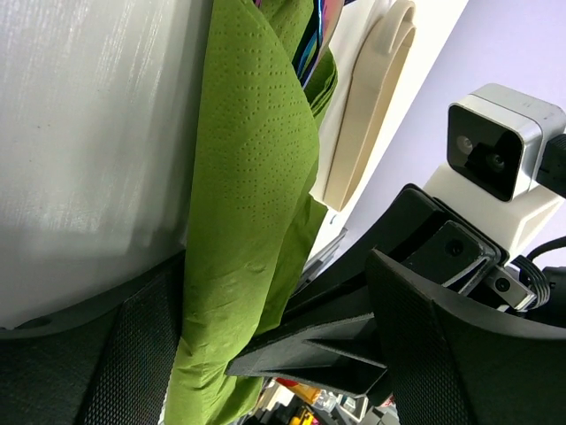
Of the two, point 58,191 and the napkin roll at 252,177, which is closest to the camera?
I'd say point 58,191.
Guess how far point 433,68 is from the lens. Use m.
I'd estimate 0.67 m.
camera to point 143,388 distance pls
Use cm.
Around 10 cm.
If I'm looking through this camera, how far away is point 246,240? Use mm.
It's about 111 mm away.
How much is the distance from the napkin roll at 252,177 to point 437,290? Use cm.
About 6 cm apart.
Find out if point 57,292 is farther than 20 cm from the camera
no
